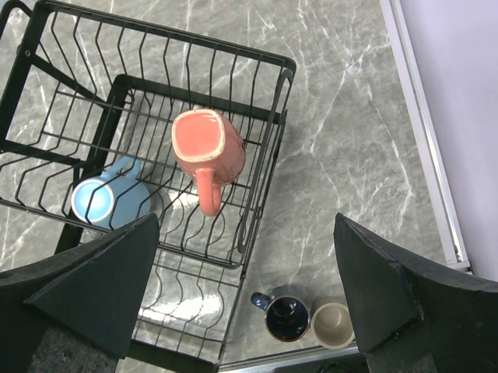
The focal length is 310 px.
**Question:** How far forward of the tool tip is the pink mug at (x=208, y=144), along the tool axis?
**Answer:** About 9.9 cm

**Question:** left or right of the jaws: the navy mug at (x=288, y=315)
**Answer:** Right

**Question:** The navy mug at (x=288, y=315): how far in front of the fingers, along the direction the hand points?
**Answer:** About 6.2 cm

**Question:** Should the TCP slide left or right to align with the pink mug at (x=208, y=144)?
**Answer:** Left

